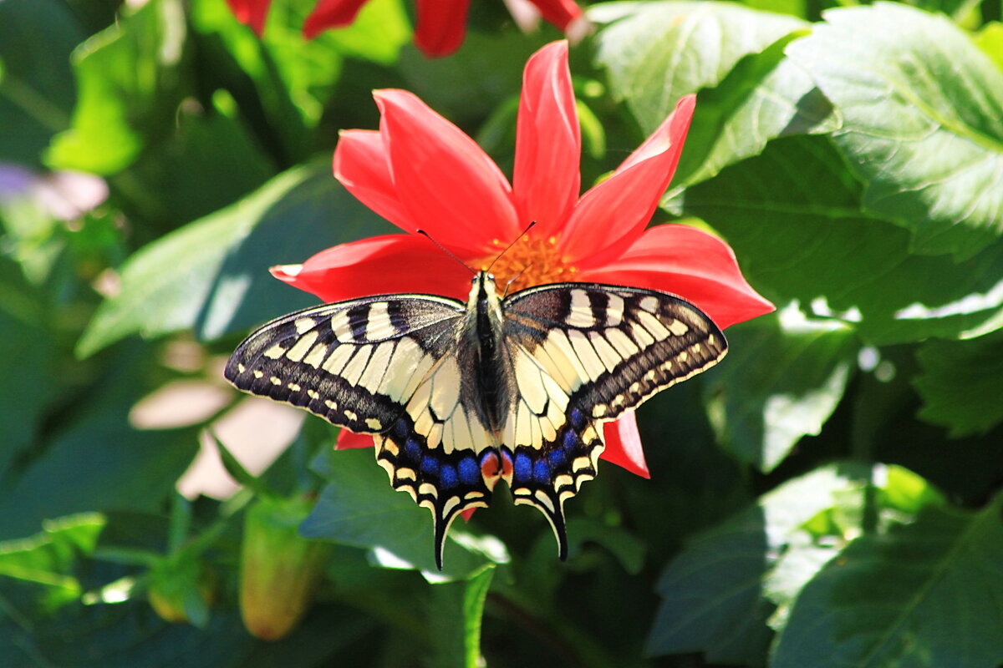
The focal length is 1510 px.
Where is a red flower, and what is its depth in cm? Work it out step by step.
Pixel: (501, 210)
Opposite edges: (336, 174), (733, 255)
Apparent span = sqrt((733 - 336)**2 + (255 - 174)**2) = 405 px
Physical span ~ 6.0 cm
Distance = focal length * physical span / apparent span = 1510 * 6.0 / 405 = 22.4 cm
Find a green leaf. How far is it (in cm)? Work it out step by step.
Pixel: (231, 260)
Opposite edges: (77, 345), (351, 197)
Apparent span = sqrt((351 - 77)**2 + (345 - 197)**2) = 311 px
Physical span ~ 5.6 cm
Distance = focal length * physical span / apparent span = 1510 * 5.6 / 311 = 27.2 cm
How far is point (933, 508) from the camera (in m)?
0.26
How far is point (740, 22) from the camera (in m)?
0.24
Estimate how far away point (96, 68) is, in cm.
31.2
